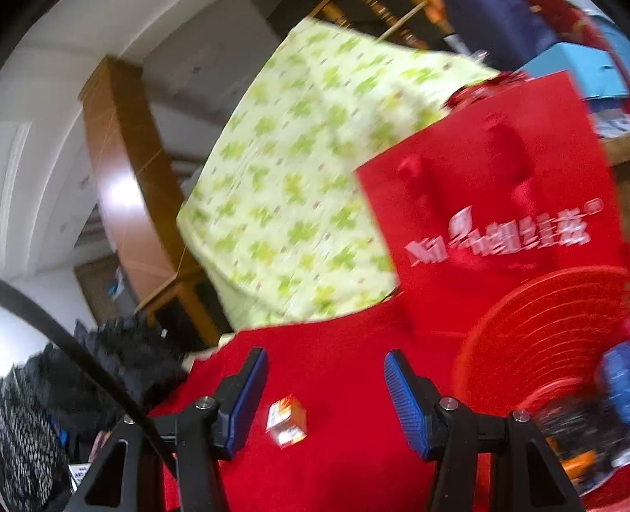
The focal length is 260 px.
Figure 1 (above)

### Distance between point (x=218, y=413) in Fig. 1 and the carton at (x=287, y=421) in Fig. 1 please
They're about 33.0 cm apart.

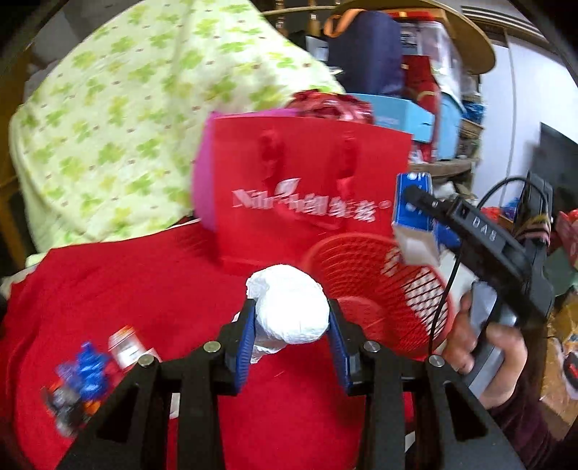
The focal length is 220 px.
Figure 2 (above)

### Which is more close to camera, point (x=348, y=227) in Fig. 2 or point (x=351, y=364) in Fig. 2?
Point (x=351, y=364) in Fig. 2, it seems.

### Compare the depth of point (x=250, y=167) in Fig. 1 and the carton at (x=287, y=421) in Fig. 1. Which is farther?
My answer is point (x=250, y=167) in Fig. 1.

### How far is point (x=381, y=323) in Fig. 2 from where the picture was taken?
37.8 cm, roughly.

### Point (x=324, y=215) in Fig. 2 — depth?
38.8 cm, roughly.

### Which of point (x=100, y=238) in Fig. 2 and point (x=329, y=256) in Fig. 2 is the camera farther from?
The more distant is point (x=100, y=238) in Fig. 2.

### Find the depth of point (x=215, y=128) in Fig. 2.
Depth: 33.9 cm.

